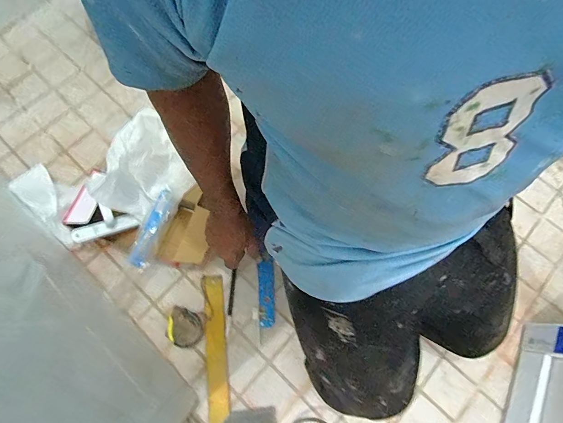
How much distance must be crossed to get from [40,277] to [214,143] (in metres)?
0.442

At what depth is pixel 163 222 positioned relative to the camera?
650 mm

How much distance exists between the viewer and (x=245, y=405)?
61.9 cm

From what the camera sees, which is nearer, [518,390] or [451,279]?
[451,279]

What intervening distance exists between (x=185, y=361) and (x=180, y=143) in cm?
42.8

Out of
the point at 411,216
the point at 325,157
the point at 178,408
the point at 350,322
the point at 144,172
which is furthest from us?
the point at 144,172

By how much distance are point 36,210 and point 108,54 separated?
1.785 ft

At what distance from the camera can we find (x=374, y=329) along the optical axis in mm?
459

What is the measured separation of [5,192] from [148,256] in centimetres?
33.3

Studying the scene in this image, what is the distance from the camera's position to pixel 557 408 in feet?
1.821

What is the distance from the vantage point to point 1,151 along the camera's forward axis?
74.3cm

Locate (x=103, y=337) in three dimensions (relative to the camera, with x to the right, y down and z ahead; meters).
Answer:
(-0.357, 0.253, 0.647)

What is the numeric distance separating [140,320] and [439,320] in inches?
21.83

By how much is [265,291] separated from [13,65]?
0.865 m

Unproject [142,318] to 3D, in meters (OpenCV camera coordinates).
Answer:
(-0.285, 0.219, 0.663)

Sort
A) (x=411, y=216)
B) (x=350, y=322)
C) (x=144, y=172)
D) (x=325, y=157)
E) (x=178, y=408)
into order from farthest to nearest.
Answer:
1. (x=144, y=172)
2. (x=178, y=408)
3. (x=350, y=322)
4. (x=411, y=216)
5. (x=325, y=157)

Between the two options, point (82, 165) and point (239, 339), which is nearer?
point (239, 339)

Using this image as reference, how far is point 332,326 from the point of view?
0.462 meters

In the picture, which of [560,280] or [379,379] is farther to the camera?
[560,280]

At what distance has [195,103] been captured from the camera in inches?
18.13

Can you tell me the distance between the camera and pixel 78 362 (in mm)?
615

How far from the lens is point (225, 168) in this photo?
1.716 ft

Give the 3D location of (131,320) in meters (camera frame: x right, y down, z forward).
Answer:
(-0.308, 0.222, 0.660)
